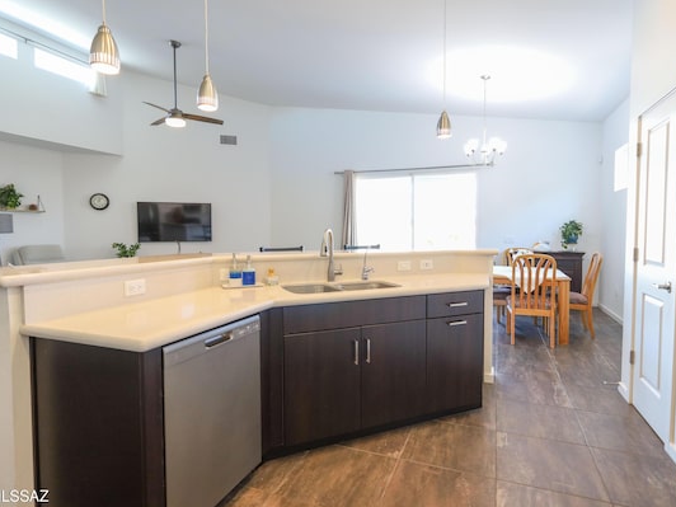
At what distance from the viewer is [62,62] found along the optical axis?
5.64m

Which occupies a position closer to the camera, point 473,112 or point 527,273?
point 527,273

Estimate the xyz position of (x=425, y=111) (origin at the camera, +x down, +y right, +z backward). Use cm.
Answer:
(-236, 145, -631)

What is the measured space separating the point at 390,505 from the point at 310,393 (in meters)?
0.64

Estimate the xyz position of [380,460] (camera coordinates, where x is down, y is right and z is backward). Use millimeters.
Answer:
(1093, 225, -2029)

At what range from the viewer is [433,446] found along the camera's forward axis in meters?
2.15

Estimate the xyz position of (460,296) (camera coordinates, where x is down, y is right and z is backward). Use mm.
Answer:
(277, 786, -2443)

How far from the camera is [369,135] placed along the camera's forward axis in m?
6.71

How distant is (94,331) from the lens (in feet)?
4.56

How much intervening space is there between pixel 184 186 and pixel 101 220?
1439 mm

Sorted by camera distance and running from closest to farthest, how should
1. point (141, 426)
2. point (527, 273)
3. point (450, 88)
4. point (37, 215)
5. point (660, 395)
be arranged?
point (141, 426), point (660, 395), point (527, 273), point (450, 88), point (37, 215)

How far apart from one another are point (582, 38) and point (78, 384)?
458 cm

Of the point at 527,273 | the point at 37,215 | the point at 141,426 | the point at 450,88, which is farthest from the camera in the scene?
the point at 37,215

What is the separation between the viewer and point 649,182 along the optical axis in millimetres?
2411

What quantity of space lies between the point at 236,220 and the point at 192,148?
1.42 m

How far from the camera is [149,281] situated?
78.1 inches

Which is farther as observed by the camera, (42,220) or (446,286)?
(42,220)

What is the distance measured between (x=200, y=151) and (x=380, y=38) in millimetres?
3910

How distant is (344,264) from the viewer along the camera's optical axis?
8.99 ft

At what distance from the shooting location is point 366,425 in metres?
2.21

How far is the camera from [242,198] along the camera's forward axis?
6.81 m

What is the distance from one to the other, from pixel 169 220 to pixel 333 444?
5.36m
